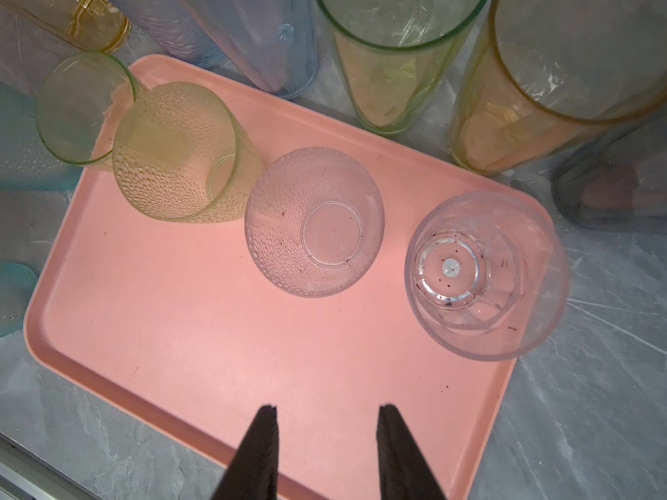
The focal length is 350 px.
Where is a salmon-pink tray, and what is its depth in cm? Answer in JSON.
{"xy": [157, 317], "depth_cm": 29.7}
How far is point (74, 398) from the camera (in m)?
0.30
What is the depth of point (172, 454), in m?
0.29
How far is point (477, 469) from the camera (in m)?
0.26
